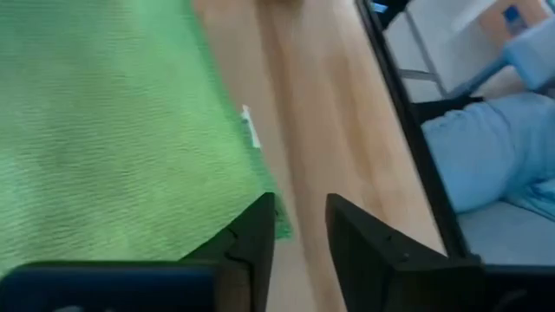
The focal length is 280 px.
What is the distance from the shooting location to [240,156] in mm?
121

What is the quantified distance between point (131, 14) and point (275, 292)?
0.14 meters

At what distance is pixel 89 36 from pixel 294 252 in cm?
12.4

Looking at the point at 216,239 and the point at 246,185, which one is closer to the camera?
the point at 216,239

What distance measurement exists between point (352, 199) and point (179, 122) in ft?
0.28

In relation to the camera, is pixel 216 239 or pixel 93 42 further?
pixel 93 42

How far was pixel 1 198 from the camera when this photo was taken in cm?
8.7

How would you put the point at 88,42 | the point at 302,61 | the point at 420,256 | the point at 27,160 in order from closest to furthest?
1. the point at 420,256
2. the point at 27,160
3. the point at 88,42
4. the point at 302,61

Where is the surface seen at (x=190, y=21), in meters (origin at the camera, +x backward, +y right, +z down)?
(-0.138, -0.044, -0.068)

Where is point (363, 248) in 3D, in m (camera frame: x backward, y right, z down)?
(-0.071, 0.021, 0.023)

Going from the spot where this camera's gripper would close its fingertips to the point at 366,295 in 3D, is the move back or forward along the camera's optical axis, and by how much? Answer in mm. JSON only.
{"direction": "back", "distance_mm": 39}

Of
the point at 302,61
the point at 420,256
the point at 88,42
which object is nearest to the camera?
the point at 420,256

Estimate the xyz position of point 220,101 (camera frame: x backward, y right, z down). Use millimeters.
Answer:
(-128, -27, -26)

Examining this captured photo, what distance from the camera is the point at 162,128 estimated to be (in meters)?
0.11

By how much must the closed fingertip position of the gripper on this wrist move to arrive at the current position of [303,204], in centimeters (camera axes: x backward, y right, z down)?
(-1.5, 0.0, 0.1)

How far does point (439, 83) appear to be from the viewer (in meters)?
1.36

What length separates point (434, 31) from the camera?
1.52 metres

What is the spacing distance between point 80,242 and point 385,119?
0.15 metres

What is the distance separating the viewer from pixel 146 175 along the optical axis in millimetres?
105

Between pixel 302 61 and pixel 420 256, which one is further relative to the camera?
pixel 302 61

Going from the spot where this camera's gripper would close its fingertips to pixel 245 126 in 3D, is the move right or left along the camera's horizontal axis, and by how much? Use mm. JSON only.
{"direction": "left", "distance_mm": 25}

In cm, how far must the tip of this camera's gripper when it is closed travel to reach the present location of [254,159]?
3.1

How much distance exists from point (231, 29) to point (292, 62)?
36 millimetres

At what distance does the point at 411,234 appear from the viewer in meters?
0.14

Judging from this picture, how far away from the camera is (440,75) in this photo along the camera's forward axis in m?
1.39

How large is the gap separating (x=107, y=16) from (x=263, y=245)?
0.12 metres

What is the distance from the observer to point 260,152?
125mm
